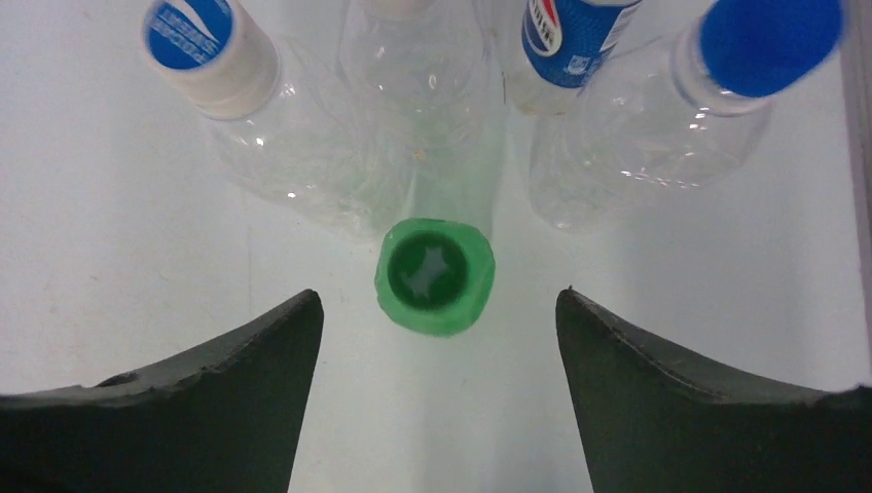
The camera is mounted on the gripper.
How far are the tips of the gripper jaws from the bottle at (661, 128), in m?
About 0.094 m.
